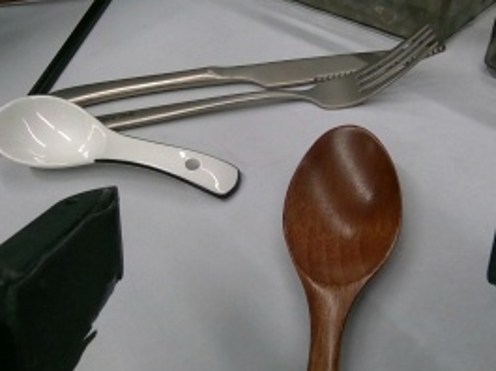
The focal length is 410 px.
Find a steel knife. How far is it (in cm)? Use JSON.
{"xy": [204, 79], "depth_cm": 22.7}
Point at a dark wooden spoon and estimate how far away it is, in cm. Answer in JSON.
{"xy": [339, 220], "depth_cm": 14.3}
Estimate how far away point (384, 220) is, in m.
0.140
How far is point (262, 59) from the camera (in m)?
0.238
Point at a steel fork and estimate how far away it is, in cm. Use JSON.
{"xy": [317, 92], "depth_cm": 20.3}
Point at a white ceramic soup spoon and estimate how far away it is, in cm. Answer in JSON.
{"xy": [81, 139], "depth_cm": 19.9}
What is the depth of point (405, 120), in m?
0.184
